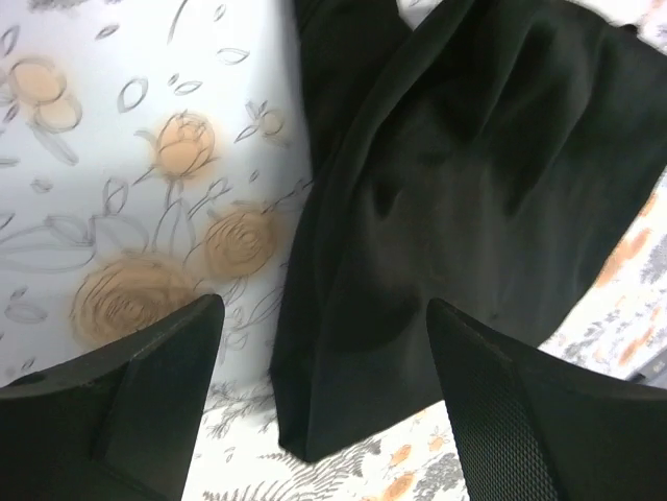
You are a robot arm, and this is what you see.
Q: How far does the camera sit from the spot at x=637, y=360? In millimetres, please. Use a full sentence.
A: From where the picture was taken, the spot at x=637, y=360 is about 532 mm away.
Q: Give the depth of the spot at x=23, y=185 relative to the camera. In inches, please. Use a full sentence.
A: The distance between the lens and the spot at x=23, y=185 is 4.1 in.
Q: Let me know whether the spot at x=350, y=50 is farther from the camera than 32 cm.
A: no
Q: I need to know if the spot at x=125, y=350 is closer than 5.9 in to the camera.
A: yes
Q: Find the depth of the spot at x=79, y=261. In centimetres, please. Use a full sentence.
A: The spot at x=79, y=261 is at a depth of 12.0 cm.
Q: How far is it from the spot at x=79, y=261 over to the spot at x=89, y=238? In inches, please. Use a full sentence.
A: The distance from the spot at x=79, y=261 to the spot at x=89, y=238 is 0.3 in.
